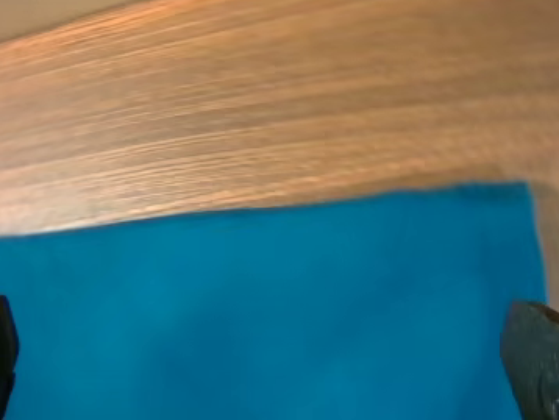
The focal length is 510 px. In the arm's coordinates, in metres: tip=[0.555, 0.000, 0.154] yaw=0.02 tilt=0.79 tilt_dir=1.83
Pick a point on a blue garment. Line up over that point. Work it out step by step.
Blue garment: at (314, 311)
Going straight down, the gripper lands at: (349, 319)
Gap right in the picture ~ -0.016 m
Gap up in the picture ~ 0.003 m
Picture right, in the arm's axes = (cos(yaw), sin(yaw)) = (cos(0.02), sin(0.02)) = (1.000, 0.020)
Picture up, in the arm's axes = (-sin(yaw), cos(yaw)) = (-0.020, 1.000)
Move = gap right * picture right + gap up * picture up = -0.016 * (1.000, 0.020) + 0.003 * (-0.020, 1.000) = (-0.016, 0.003) m
Target = tip + move = (0.555, 0.000) + (-0.016, 0.003) = (0.539, 0.003) m
Length of the move = sqrt((-0.016)**2 + 0.003**2) = 0.016 m
Lined up to begin with (within 0.02 m)? 0.016 < 0.02, so yes
